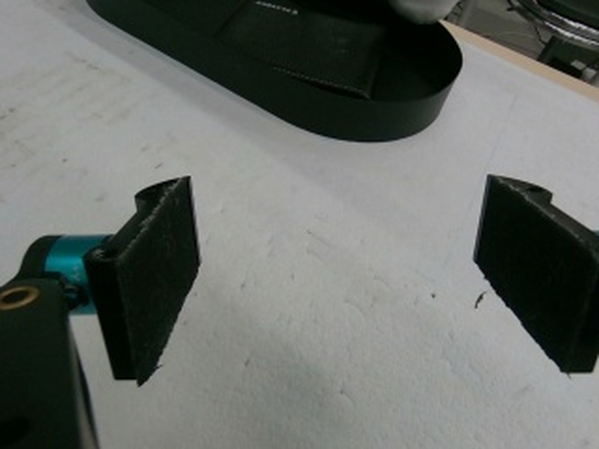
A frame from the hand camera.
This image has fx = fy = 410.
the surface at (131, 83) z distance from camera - 24.4 centimeters.
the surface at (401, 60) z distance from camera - 31.1 centimeters.
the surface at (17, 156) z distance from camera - 19.7 centimeters.
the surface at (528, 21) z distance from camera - 89.7 centimeters.
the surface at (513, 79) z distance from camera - 32.7 centimeters.
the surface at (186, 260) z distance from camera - 10.6 centimeters.
